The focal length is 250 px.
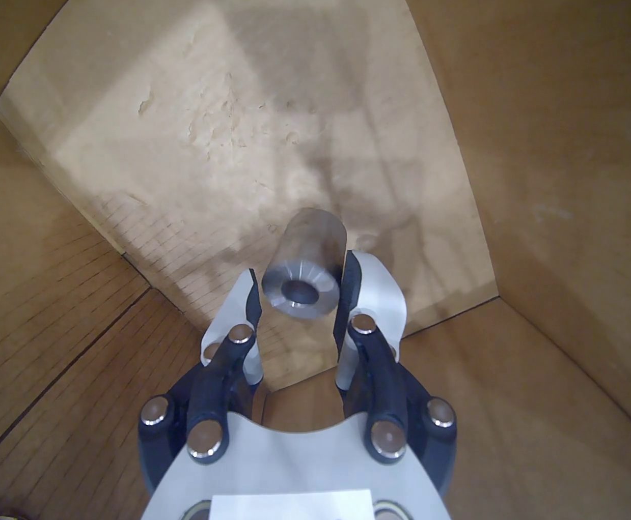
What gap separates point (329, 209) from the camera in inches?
5.93

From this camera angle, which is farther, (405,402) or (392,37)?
(392,37)

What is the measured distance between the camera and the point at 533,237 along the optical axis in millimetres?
111

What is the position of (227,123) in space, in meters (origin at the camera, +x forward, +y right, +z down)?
(0.128, -0.048, -0.072)

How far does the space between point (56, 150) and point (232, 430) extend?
18.4 centimetres

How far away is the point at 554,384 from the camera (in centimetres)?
12.8

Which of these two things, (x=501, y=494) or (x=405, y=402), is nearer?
(x=405, y=402)

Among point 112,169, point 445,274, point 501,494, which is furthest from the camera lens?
point 445,274

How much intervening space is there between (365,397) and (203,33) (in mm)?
167

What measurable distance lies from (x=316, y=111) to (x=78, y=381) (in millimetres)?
187

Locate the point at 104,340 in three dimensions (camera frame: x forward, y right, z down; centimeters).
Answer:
(13.8, -12.6, 4.8)

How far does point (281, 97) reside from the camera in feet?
0.402

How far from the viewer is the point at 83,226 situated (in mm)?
147

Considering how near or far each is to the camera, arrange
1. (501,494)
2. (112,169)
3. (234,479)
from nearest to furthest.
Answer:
(234,479) < (501,494) < (112,169)

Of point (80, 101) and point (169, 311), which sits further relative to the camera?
point (169, 311)

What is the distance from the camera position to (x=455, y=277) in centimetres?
17.5

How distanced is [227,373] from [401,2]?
169 mm

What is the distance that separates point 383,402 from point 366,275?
0.147 feet

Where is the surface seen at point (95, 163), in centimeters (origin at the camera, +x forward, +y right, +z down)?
(13.4, -12.9, -5.6)

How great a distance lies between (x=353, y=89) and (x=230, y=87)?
0.062 metres

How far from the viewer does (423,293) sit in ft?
0.593

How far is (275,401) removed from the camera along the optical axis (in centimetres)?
22.0

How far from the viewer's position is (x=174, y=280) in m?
0.171
